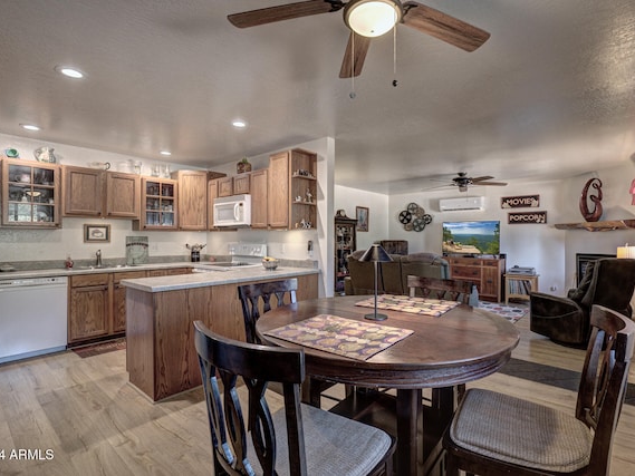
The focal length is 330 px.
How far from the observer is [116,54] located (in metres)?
2.13

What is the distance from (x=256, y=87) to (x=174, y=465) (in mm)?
2522

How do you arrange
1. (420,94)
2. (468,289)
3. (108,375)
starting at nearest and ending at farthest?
(468,289)
(420,94)
(108,375)

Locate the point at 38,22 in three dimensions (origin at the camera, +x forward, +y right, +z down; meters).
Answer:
(1.84, -1.48, -1.15)

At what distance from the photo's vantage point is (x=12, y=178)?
3.76 m

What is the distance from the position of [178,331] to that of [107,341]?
6.63ft

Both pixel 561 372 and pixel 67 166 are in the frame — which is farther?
pixel 67 166

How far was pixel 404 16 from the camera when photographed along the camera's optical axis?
1.36 meters

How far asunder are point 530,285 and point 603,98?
14.4ft

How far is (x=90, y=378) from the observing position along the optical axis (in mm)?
3049

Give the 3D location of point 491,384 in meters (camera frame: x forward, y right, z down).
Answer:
(2.82, 1.50, 1.26)

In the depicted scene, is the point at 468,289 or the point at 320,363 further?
the point at 468,289

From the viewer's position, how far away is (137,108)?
3.00 m

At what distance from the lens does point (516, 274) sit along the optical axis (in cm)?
616

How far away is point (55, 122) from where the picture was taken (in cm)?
339

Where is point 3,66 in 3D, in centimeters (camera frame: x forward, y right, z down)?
(229, -206, -113)

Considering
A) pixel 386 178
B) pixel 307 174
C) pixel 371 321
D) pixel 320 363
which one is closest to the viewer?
pixel 320 363

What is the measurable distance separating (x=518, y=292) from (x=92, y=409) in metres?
6.72

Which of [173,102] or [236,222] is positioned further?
[236,222]

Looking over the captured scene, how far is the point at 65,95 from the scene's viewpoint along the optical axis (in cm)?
275

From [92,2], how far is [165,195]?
11.4 feet

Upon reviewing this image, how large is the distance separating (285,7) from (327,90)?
4.18 feet

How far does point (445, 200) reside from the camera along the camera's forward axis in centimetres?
752
